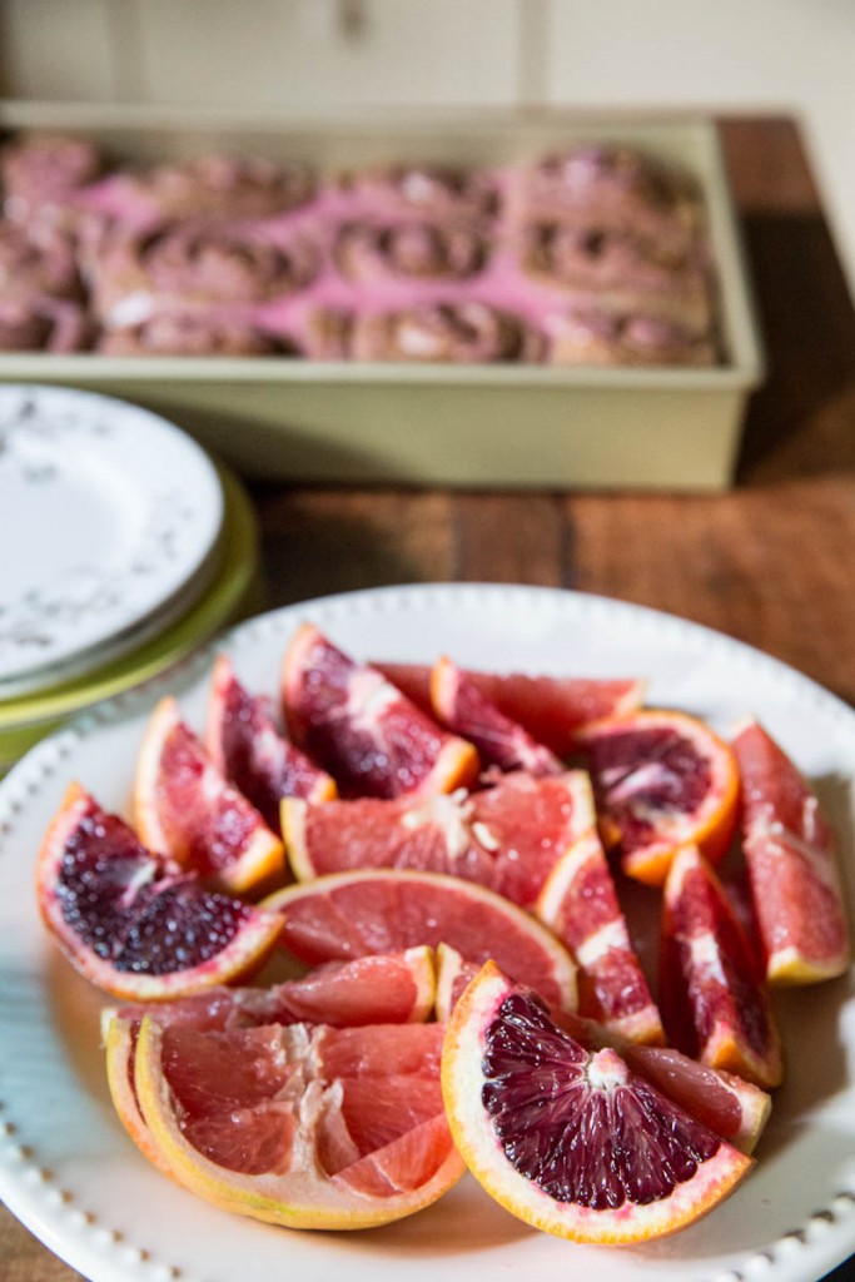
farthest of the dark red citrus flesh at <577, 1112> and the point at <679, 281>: point at <679, 281>
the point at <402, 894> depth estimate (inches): 21.4
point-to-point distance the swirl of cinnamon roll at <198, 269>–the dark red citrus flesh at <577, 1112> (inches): 18.9
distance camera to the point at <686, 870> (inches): 21.3
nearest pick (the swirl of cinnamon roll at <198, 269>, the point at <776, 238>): swirl of cinnamon roll at <198, 269>
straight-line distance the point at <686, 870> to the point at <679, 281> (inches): 14.4
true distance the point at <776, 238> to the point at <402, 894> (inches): 21.0
